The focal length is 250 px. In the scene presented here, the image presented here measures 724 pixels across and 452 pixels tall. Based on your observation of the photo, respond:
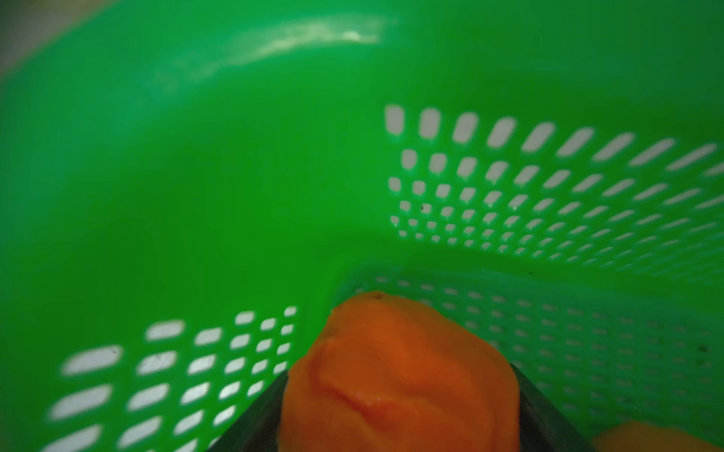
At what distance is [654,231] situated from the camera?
0.091 m

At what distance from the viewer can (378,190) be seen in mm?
90

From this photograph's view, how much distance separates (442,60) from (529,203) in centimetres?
6.2

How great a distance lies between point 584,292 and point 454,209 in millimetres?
84

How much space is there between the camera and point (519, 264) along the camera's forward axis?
0.406 ft

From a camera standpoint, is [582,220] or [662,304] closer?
[582,220]

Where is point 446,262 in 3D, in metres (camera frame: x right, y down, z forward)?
(0.034, 0.012, 0.127)

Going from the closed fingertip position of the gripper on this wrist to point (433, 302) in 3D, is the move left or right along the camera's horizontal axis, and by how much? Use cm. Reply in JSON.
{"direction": "right", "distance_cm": 2.6}

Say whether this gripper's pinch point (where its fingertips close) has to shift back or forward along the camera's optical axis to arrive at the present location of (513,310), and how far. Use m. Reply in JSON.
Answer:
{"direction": "forward", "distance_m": 0.030}

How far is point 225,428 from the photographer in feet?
0.337

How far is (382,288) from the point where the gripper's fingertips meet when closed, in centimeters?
4.2

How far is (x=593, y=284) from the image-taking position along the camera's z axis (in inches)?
4.86

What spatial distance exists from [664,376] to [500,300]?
0.081 metres

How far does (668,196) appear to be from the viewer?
76mm

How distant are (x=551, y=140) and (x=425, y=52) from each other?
4.0 centimetres

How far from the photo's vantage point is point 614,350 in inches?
4.76

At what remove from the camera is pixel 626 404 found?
0.117 m

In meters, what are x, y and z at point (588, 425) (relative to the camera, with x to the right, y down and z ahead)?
(0.096, 0.082, 0.117)

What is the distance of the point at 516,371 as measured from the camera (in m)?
0.084

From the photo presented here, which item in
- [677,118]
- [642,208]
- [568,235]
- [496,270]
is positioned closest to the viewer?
[677,118]

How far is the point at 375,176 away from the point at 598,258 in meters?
0.106

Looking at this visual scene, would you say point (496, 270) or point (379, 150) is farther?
point (496, 270)

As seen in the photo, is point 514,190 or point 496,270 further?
point 496,270

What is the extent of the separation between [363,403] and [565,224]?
94 millimetres

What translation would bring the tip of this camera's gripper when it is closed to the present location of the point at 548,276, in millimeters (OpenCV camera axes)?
(82, -32, 30)

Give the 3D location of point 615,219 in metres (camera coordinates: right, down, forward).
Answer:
(0.084, -0.006, 0.091)

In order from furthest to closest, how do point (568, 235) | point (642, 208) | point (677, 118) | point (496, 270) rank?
1. point (496, 270)
2. point (568, 235)
3. point (642, 208)
4. point (677, 118)
